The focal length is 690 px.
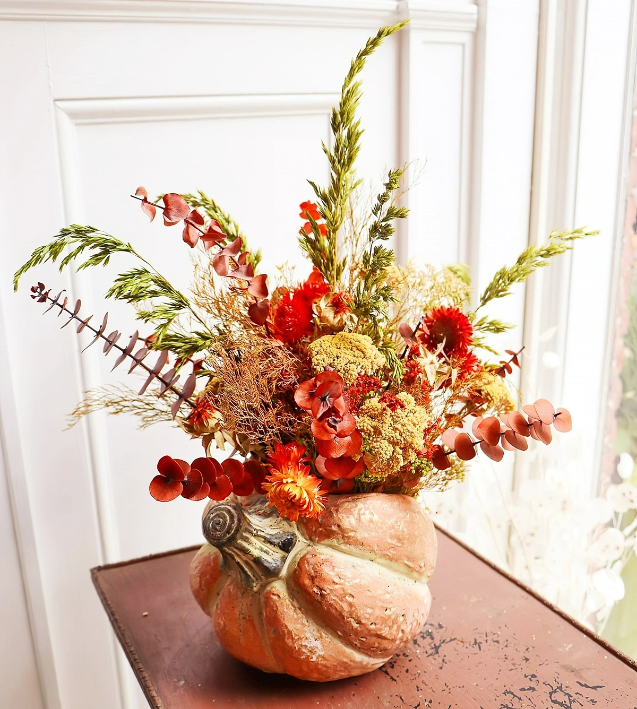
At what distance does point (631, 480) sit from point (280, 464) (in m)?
0.99

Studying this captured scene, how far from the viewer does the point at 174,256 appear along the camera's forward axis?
113cm

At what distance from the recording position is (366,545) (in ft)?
2.39

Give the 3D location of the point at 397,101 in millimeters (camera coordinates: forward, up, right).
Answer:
(1250, 457, 143)

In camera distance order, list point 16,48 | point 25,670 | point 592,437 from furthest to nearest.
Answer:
point 592,437
point 25,670
point 16,48

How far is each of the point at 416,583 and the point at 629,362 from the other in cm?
83

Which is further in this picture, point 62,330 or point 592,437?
point 592,437

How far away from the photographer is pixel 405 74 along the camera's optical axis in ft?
4.02

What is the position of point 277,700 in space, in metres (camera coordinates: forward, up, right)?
(0.77, -0.38, -0.05)

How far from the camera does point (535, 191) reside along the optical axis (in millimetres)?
1380

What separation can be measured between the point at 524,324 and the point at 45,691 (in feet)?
3.73

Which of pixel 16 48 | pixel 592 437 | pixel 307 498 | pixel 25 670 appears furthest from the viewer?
pixel 592 437

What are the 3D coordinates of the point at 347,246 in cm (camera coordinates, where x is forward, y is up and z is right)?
(98, 15, 4)

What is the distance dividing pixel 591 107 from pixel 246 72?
0.66 meters

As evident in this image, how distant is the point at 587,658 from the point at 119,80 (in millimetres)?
1004

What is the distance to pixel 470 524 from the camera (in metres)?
1.51

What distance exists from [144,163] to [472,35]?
645 millimetres

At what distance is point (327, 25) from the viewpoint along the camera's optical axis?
3.73ft

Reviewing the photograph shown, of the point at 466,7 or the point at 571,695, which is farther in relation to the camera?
the point at 466,7

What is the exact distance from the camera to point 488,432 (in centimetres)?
71

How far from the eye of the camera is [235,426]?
73 cm

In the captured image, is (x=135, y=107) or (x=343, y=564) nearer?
(x=343, y=564)

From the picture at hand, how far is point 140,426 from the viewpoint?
877mm
